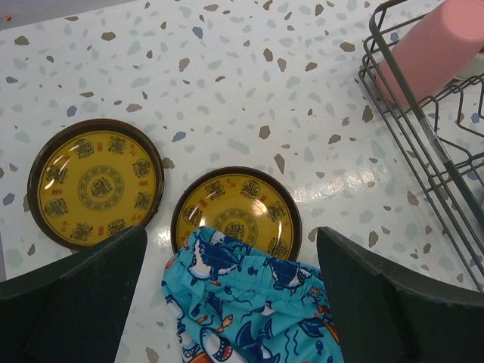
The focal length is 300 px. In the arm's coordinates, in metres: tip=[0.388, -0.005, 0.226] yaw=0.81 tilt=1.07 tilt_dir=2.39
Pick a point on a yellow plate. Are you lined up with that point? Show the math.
Yellow plate: pixel (240, 202)
Going straight down, the gripper lands at: (238, 243)
Error right in the image ~ 0.003 m
Error up in the image ~ 0.049 m
Image right, in the arm's axes = (cos(yaw), sin(yaw)) = (cos(0.81), sin(0.81)) = (0.689, 0.724)
Image up, in the arm's axes = (-sin(yaw), cos(yaw)) = (-0.724, 0.689)
Move = error right * image right + error up * image up = 0.003 * (0.689, 0.724) + 0.049 * (-0.724, 0.689) = (-0.033, 0.036) m
Goal = tip + move = (0.388, -0.005) + (-0.033, 0.036) = (0.355, 0.031) m
Length of the move = sqrt((-0.033)**2 + 0.036**2) = 0.049 m
Lined up (within 0.02 m)? 0.049 >= 0.02, so no
